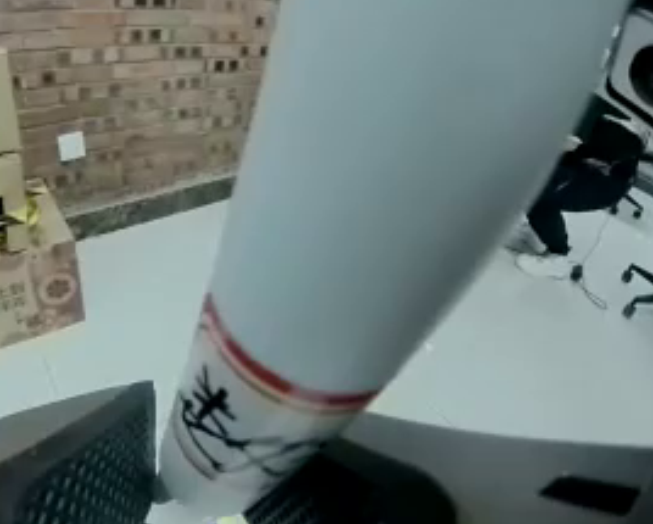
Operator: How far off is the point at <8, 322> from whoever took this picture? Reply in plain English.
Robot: 71.4 centimetres.
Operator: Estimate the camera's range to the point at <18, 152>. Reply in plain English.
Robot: Estimated at 58.0 centimetres.
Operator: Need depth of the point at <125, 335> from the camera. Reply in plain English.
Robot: The depth is 92.8 centimetres.
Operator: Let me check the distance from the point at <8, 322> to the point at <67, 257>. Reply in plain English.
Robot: Estimated: 24.8 centimetres.
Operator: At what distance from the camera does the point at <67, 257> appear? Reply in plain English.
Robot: Roughly 75.6 centimetres from the viewpoint.
